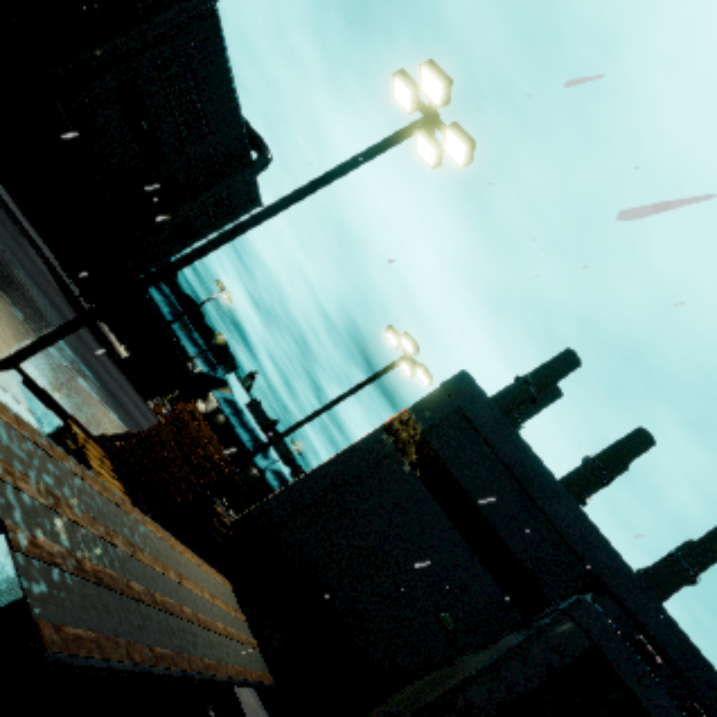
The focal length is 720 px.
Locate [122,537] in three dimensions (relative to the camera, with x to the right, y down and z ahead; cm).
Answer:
(-239, 181, 701)

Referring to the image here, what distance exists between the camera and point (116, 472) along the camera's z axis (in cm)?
1483

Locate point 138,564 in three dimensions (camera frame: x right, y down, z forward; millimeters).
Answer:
(-2280, 2128, 7178)

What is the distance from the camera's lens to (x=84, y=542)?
570cm

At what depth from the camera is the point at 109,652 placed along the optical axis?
16.1 feet

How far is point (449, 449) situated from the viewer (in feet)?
77.5

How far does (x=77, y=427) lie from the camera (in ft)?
45.9

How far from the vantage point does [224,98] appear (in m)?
44.5

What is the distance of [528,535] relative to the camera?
22.4 m

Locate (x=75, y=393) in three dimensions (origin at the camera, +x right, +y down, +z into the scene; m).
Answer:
(-8.09, 1.02, 19.77)

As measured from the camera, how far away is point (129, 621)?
5858mm

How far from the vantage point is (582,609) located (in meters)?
3.23
